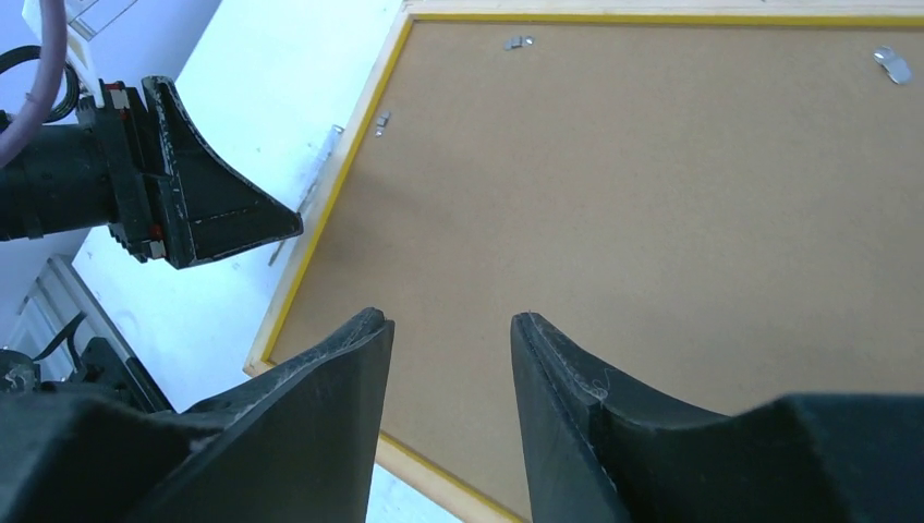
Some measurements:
lateral correction for the brown backing:
Right.
camera range to the brown backing:
27.9 cm.
